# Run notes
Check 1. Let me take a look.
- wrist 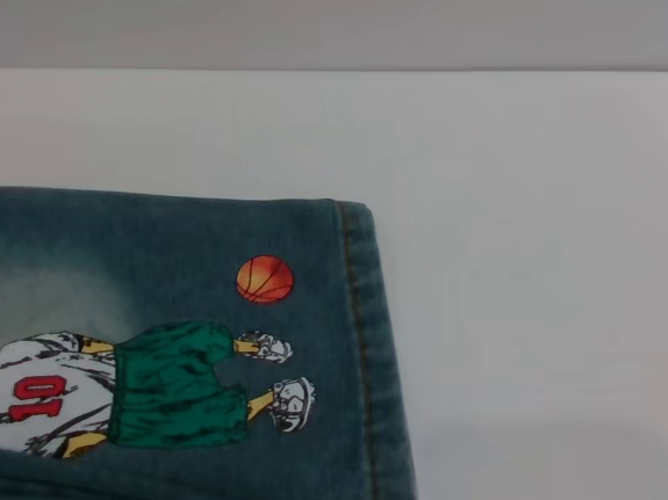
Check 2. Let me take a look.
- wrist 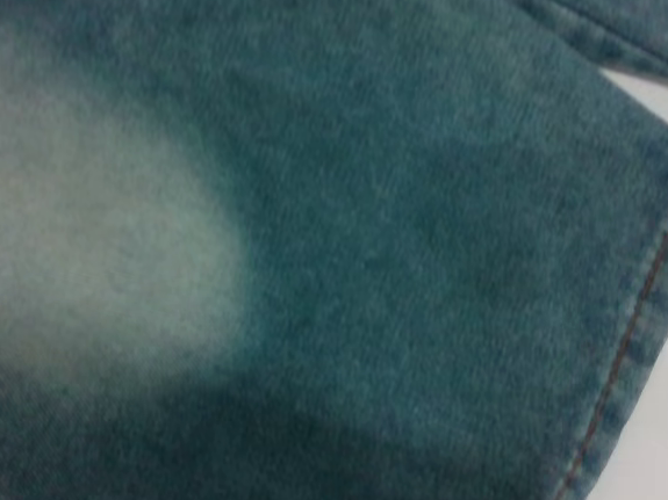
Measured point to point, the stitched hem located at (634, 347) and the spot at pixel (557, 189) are 5.6 centimetres apart.
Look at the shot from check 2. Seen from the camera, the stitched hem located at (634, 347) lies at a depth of 22.5 centimetres.
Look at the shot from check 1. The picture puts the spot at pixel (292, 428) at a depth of 27.7 centimetres.
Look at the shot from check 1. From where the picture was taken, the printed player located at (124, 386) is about 28.6 centimetres away.
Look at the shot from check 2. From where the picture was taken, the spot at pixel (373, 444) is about 21.0 centimetres away.
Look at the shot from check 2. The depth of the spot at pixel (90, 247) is 21.3 centimetres.
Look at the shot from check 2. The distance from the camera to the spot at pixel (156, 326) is 21.0 centimetres.
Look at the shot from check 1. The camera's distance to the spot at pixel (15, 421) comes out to 27.4 centimetres.
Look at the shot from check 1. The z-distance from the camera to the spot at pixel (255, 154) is 38.5 centimetres.
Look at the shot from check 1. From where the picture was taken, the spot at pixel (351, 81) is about 42.9 centimetres away.
